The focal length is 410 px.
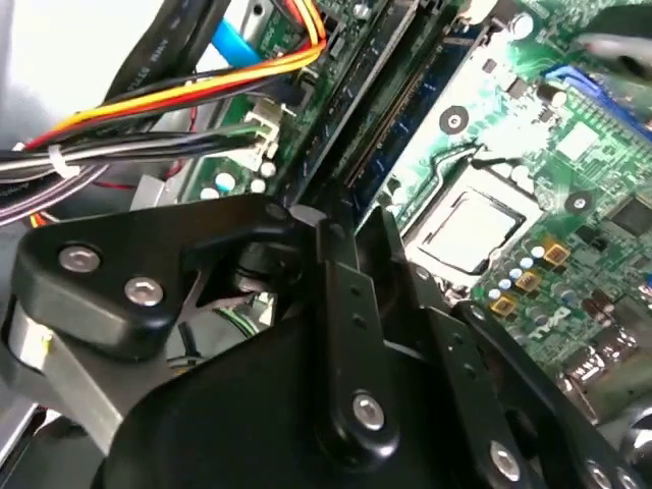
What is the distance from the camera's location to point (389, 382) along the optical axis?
2.93 inches

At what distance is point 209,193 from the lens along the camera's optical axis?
168mm

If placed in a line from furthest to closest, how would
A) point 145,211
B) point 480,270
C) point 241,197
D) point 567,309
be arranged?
point 567,309 > point 480,270 > point 241,197 > point 145,211

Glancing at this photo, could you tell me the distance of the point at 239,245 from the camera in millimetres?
101

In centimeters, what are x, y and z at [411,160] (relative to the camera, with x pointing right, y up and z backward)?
(3.6, 3.4, -16.9)

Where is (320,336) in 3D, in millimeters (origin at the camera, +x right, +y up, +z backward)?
(-1, -19, -82)

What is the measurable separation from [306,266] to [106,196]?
0.127m

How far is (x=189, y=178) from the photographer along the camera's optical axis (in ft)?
0.591

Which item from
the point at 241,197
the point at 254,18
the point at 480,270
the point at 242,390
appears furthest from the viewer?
the point at 480,270

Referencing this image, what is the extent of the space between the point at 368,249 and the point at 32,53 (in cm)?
15.8

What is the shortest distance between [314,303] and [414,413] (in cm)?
3.2

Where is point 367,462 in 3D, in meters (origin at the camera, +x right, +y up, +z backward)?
(0.007, -0.034, -0.062)

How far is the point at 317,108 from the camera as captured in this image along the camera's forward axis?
156mm

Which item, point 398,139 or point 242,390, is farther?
point 398,139

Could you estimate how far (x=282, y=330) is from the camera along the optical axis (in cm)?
8.3

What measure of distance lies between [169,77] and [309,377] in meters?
0.083

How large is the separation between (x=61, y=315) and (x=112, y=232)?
0.019 metres

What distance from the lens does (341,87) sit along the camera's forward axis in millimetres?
145

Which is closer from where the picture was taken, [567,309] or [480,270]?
[480,270]

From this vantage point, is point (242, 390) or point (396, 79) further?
point (396, 79)

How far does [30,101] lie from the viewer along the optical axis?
0.173 meters

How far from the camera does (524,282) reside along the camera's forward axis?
198 mm

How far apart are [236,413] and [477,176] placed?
14.3 centimetres
